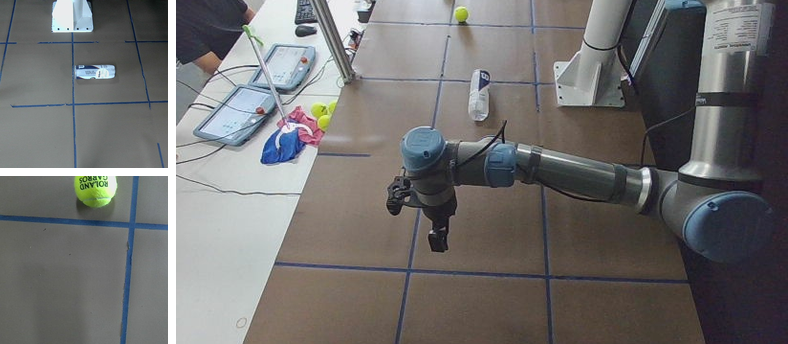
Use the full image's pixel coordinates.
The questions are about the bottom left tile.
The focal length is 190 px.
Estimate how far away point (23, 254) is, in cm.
35.7
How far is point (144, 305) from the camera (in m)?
0.356
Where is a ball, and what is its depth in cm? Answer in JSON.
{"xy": [96, 190], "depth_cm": 28.9}
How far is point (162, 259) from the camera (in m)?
0.350
